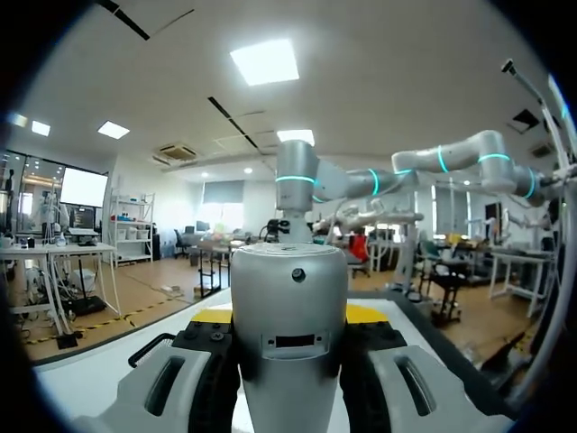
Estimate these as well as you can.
the depth at the spot at pixel column 245, row 160?
13.3 feet
the depth at the spot at pixel column 260, row 71?
4.9 feet
the depth at the inspection probe located at column 290, row 334?
0.2 feet
the depth at the spot at pixel column 289, row 61?
4.5 feet
the depth at the spot at pixel column 206, row 158?
13.3 feet
the depth at the spot at pixel column 249, row 212?
16.2 feet
In this picture, how far from the camera is the spot at pixel column 368, row 75?
4.9 feet
Can you tell how far the spot at pixel column 259, row 142 is from the camera?
11.3 feet
